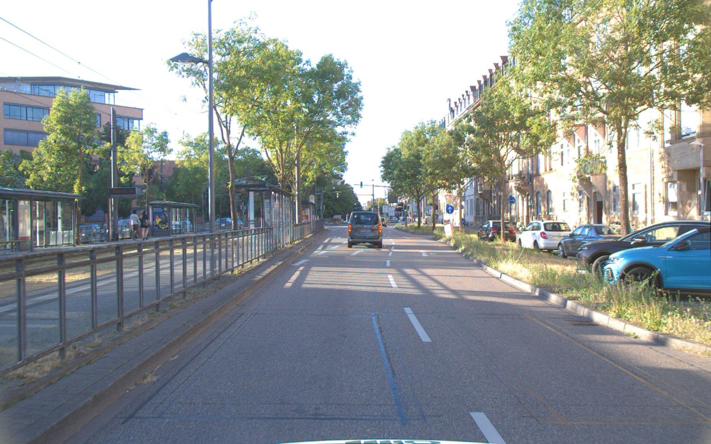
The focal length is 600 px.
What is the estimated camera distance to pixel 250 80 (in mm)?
18341

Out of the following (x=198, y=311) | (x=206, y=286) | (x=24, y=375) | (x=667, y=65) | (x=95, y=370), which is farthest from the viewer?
(x=667, y=65)

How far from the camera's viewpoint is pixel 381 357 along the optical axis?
21.9 ft

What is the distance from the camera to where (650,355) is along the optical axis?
22.7 ft

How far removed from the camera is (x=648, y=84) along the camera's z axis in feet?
57.5

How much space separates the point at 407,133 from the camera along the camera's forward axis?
187 ft

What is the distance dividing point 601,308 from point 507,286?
401 centimetres

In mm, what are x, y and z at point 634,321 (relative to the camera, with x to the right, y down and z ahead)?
(3937, 1413, 8614)

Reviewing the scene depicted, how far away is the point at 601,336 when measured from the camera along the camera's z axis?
8079mm

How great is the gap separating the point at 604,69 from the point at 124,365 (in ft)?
45.2

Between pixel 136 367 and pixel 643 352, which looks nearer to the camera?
pixel 136 367

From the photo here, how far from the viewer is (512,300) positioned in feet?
37.4

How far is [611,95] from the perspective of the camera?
15.5 metres

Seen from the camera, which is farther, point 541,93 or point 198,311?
point 541,93

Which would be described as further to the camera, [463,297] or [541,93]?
[541,93]

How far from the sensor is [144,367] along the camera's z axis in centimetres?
571

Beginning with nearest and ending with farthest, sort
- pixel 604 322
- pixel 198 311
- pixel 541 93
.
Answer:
1. pixel 198 311
2. pixel 604 322
3. pixel 541 93

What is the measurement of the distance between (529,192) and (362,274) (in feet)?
136

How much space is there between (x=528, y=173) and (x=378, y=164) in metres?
18.0

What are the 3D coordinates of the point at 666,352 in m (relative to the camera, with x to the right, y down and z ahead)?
(3.63, 1.51, 7.10)

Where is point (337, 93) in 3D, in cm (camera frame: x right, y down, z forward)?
(-125, -614, 3076)

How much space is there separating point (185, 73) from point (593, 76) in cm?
1190

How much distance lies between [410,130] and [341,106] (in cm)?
3880
